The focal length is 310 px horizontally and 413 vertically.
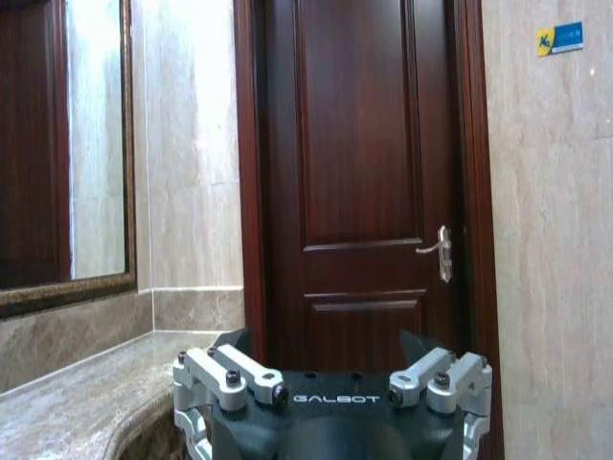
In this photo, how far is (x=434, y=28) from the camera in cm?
110.7

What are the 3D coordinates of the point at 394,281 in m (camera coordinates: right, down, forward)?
(0.288, 0.138, 1.118)

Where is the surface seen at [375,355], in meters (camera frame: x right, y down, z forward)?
(0.225, 0.339, 1.124)

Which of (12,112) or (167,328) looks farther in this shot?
(167,328)

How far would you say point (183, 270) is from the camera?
1.17m

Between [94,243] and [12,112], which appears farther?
[94,243]

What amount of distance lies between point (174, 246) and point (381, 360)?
2.726 feet

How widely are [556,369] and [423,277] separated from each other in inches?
16.60

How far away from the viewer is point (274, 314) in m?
1.18

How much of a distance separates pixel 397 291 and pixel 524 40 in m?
0.72

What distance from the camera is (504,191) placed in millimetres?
970

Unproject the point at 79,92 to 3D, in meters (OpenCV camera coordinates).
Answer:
(-0.959, -0.417, 1.265)

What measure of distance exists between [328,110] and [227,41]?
42.7cm

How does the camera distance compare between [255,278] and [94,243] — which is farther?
[94,243]

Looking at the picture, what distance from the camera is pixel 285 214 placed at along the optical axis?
1192 mm

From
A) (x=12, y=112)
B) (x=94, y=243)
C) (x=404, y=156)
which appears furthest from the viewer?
(x=94, y=243)

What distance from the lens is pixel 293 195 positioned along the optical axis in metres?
1.19

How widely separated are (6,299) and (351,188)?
0.98m

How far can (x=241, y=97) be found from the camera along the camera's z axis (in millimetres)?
1129

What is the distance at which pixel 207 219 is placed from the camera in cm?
116.0

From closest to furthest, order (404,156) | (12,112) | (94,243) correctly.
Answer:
1. (12,112)
2. (404,156)
3. (94,243)

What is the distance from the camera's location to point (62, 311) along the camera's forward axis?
2.735ft

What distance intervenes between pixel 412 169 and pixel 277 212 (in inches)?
20.03
